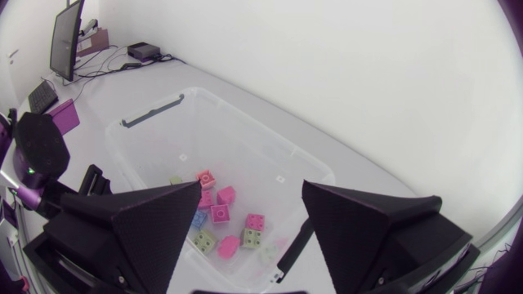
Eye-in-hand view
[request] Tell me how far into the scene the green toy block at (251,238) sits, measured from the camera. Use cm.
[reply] I'd say 29.1 centimeters.
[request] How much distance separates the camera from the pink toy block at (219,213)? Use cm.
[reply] About 30.9 centimeters.
